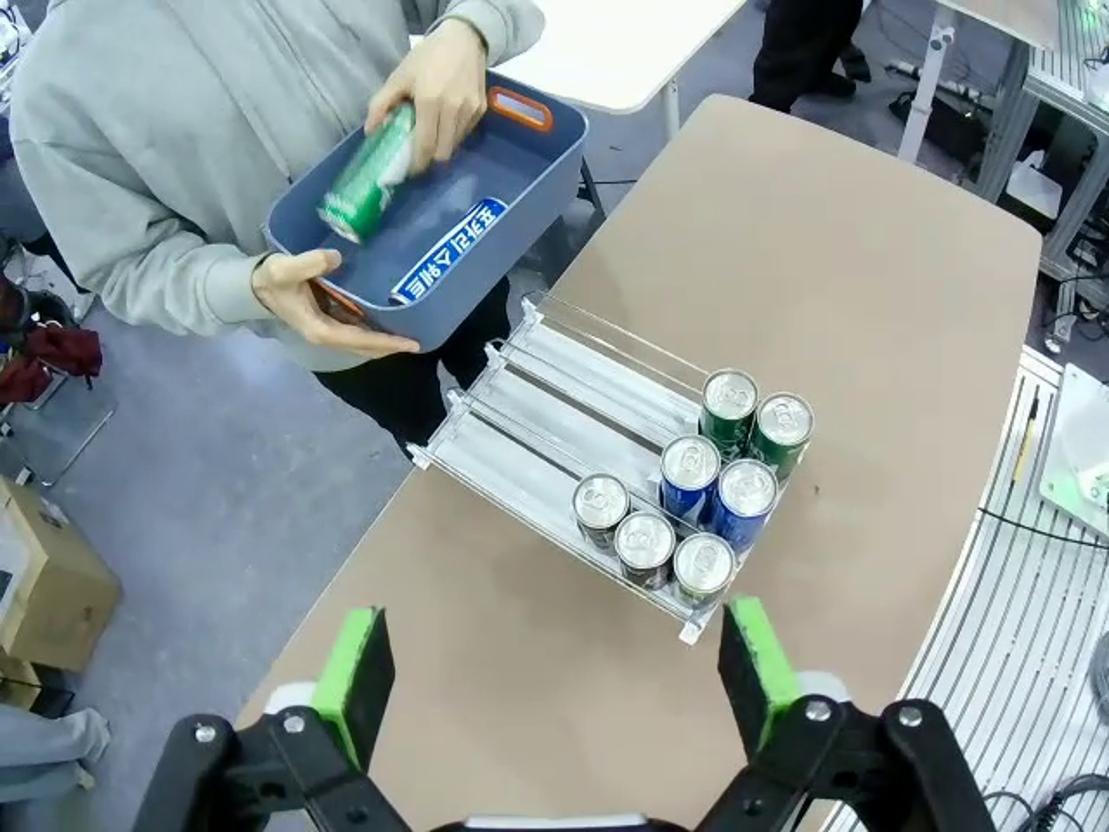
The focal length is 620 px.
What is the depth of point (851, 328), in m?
0.709
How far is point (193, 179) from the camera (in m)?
0.491
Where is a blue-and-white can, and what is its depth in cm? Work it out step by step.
Pixel: (745, 498)
Edges: (716, 489), (766, 517)
Size in pixels = √((766 - 716)² + (517 - 489)²) = 57 px
Real size ≈ 4.9 cm
Distance = focal length × real size / size in pixels = 620 × 4.9 / 57 = 53.3 cm
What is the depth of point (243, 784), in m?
0.079
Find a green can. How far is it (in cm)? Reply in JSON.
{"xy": [356, 203], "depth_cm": 51.2}
